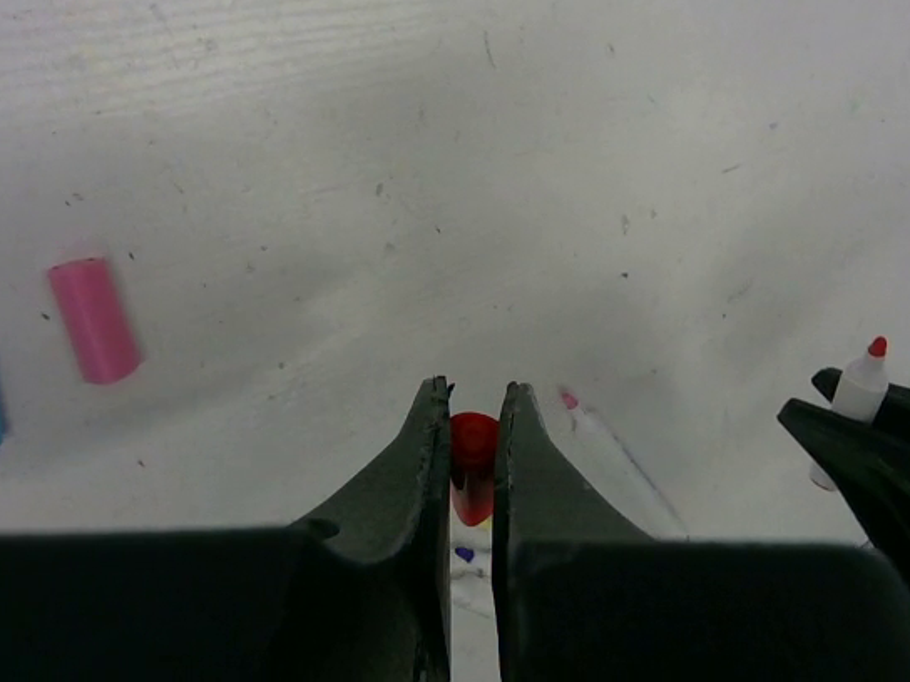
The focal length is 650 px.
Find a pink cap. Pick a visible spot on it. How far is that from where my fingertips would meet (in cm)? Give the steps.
Where the fingertips would meet: at (494, 393), depth ≈ 14.8 cm
Pink cap: at (82, 288), depth ≈ 16.1 cm
Ahead = object depth - fingertip depth = 16.1 - 14.8 = 1.3 cm
Right of the fingertips ≈ -10.3 cm
Down from the fingertips ≈ -2.4 cm
Total distance = √(ahead² + right² + down²) = √(1.3² + (-10.3)² + (-2.4)²) = 10.7 cm
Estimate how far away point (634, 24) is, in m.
0.24
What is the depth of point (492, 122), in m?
0.22
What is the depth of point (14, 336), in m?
0.16
